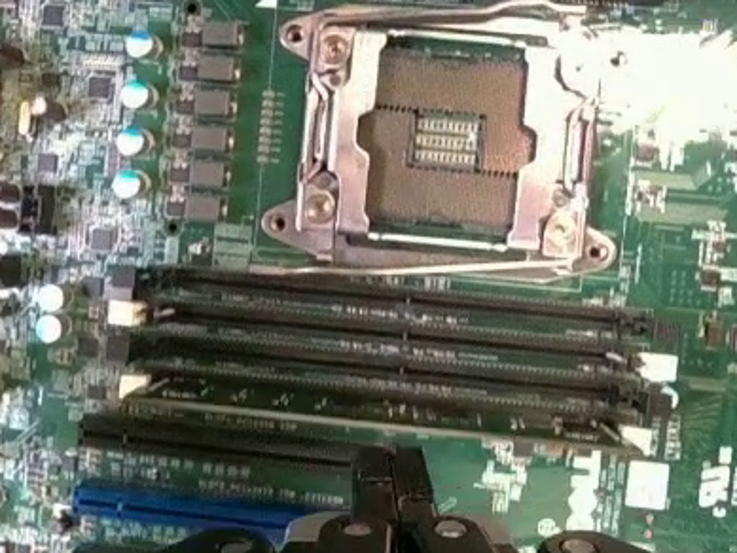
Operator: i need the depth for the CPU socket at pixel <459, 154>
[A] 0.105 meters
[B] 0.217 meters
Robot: [B]
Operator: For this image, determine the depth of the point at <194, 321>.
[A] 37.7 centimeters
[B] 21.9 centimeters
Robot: [B]
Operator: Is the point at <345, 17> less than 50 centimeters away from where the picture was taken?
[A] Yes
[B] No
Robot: [A]
